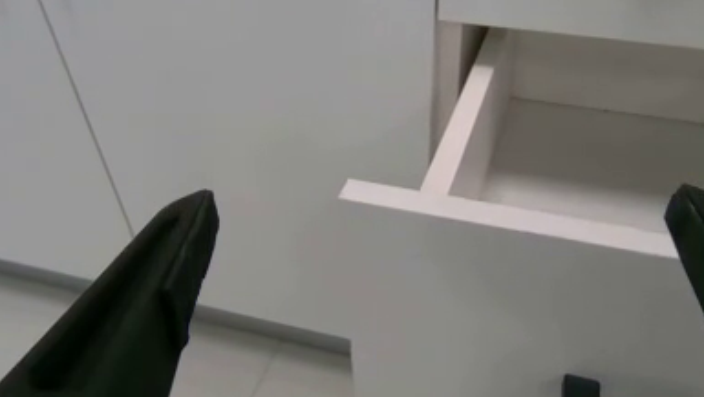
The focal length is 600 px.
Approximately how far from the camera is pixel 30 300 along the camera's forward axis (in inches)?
36.38

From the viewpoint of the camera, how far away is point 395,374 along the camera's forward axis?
1.289 feet

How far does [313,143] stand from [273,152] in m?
0.046

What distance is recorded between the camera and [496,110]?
1.791ft

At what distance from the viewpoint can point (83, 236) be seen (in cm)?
77.9

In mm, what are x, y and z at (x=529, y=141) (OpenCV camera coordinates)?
(188, -59, 629)

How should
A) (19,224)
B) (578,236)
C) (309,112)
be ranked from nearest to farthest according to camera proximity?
1. (578,236)
2. (309,112)
3. (19,224)

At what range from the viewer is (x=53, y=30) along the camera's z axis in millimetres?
610

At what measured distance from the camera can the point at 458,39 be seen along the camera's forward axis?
0.487m

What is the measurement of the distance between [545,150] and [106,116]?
45.6 centimetres

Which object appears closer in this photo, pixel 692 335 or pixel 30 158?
pixel 692 335

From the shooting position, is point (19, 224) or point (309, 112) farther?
point (19, 224)

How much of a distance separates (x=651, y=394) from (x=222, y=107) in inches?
17.58

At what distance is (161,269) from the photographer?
0.105 m

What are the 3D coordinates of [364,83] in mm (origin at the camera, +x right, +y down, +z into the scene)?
(12, -98, 529)

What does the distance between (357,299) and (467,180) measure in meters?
0.134

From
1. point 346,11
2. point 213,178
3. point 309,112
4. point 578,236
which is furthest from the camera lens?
point 213,178

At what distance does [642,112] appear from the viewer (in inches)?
25.72

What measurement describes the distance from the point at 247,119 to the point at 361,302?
11.45 inches

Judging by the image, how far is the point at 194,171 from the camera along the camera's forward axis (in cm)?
65.3

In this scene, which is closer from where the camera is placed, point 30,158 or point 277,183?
point 277,183

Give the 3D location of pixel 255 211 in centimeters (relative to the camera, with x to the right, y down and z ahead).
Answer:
(-10.3, 1.5, 65.6)

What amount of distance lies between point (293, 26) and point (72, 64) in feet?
0.814
